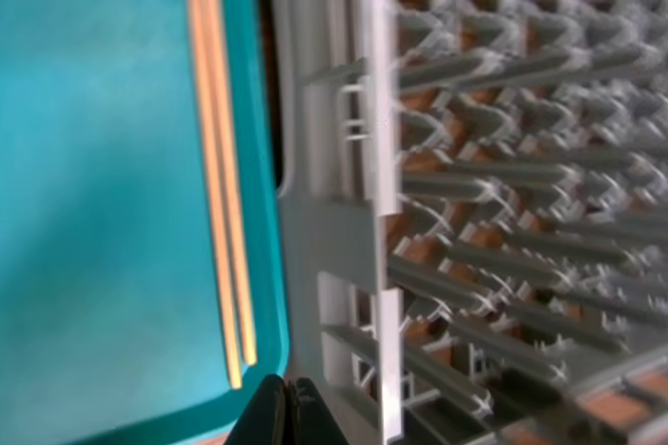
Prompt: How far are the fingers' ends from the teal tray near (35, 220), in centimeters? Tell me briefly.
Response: About 17 cm from the teal tray.

